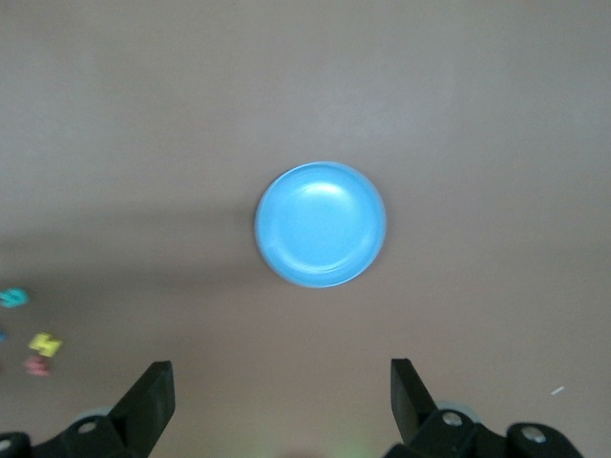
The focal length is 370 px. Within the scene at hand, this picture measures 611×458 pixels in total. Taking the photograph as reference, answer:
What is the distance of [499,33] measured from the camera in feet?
1.815

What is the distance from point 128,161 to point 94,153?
0.052 metres

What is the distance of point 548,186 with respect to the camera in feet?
1.966

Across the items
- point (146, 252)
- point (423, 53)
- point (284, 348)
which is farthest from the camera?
point (284, 348)

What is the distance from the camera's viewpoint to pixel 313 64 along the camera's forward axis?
0.552m

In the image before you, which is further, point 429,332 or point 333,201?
point 429,332

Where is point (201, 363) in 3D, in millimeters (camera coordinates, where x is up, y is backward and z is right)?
(-229, -634, -182)

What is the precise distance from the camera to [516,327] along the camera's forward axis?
2.109 ft

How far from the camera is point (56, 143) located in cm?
55.9

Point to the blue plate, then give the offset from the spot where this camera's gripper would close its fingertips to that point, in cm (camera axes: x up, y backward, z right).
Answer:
(320, 224), offset (6.9, -42.9, 3.1)

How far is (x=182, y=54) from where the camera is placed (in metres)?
0.543

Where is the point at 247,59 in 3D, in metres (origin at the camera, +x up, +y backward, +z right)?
(0.255, -0.547, -0.089)

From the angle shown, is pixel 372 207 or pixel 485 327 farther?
pixel 485 327

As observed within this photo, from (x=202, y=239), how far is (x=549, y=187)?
0.571 meters

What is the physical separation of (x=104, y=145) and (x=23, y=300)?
0.950ft

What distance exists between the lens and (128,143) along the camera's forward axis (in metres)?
0.564

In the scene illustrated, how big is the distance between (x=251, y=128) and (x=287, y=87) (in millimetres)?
82

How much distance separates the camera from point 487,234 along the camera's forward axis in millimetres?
611
